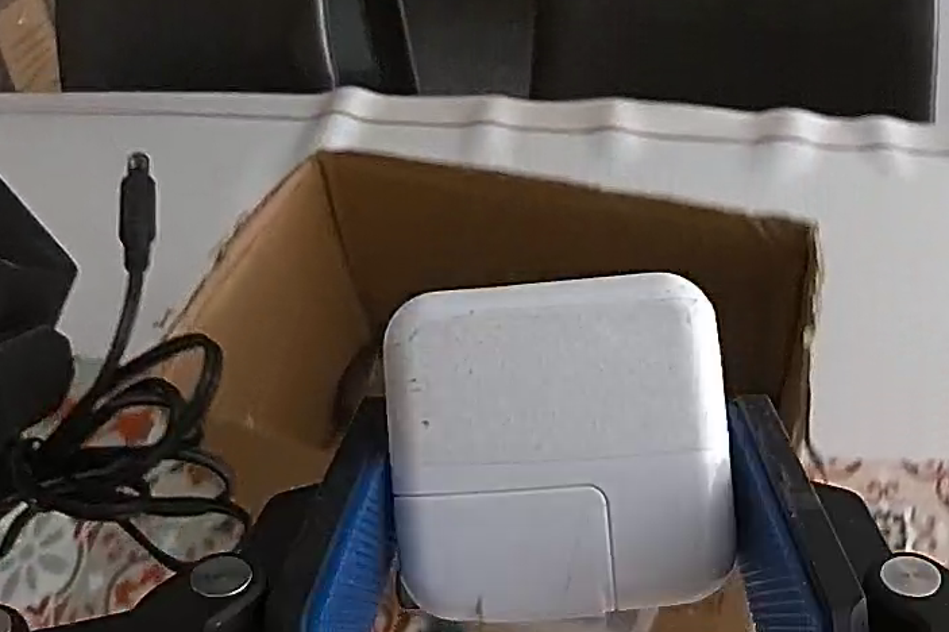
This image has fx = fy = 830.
Operator: Does the width of the white cube charger exceed 3 centimetres?
Options: No | Yes
Robot: Yes
Operator: Considering the location of the cardboard box at (x=351, y=234), what displacement along the camera's left/right, up/down and forward/back would the white cube charger at (x=554, y=417) need to reach it?
Options: left by 10.7 centimetres, then up by 1.1 centimetres, then forward by 31.7 centimetres | right by 10.7 centimetres, then up by 1.1 centimetres, then forward by 31.7 centimetres
Robot: left by 10.7 centimetres, then up by 1.1 centimetres, then forward by 31.7 centimetres
